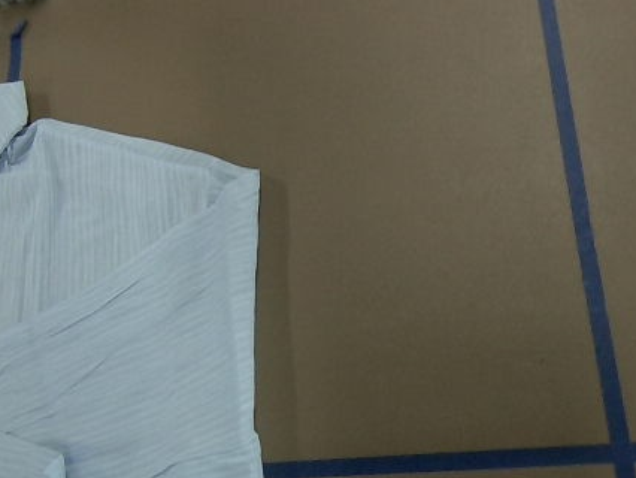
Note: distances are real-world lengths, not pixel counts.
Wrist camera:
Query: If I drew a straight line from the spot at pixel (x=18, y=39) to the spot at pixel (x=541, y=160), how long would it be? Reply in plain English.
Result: The direct distance between the spot at pixel (x=18, y=39) and the spot at pixel (x=541, y=160) works out to 412 mm.
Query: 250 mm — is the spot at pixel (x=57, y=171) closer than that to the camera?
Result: Nope
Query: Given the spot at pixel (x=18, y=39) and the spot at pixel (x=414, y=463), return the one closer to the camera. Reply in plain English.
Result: Looking at the spot at pixel (x=18, y=39) and the spot at pixel (x=414, y=463), what sits nearer the lens is the spot at pixel (x=414, y=463).
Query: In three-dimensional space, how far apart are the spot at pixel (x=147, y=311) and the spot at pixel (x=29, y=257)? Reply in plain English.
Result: Measured point to point, the spot at pixel (x=147, y=311) and the spot at pixel (x=29, y=257) are 103 mm apart.
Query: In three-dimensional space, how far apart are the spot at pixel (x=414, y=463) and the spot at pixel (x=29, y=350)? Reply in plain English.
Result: Going straight from the spot at pixel (x=414, y=463) to the spot at pixel (x=29, y=350) covers 262 mm.
